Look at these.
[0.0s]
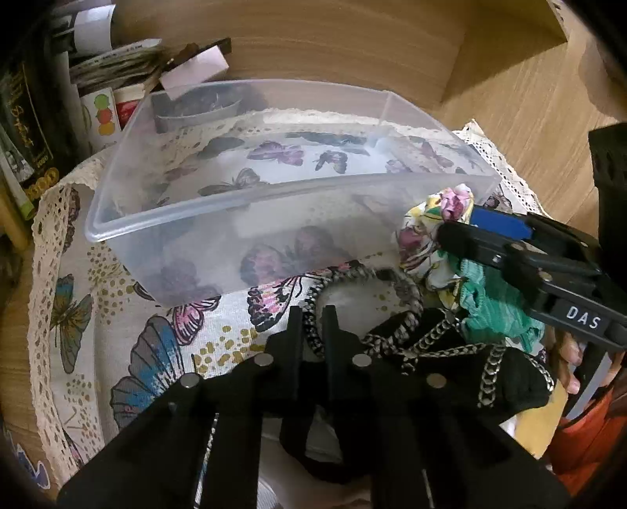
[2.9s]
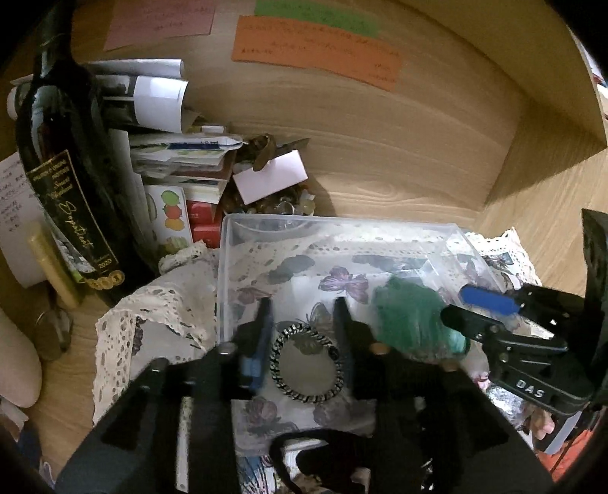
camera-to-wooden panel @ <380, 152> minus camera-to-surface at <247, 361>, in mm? Approximately 225 millimetres.
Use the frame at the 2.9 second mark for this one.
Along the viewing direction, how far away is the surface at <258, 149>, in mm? Approximately 229 millimetres.
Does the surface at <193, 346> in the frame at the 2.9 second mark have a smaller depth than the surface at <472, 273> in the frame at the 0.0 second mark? No.
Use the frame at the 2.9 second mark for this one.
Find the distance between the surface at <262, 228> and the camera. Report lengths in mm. Approximately 191 millimetres.
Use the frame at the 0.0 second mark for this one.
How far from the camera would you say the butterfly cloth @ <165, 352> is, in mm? Approximately 97 millimetres.
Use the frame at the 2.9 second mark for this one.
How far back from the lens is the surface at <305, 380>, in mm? Approximately 157 millimetres.
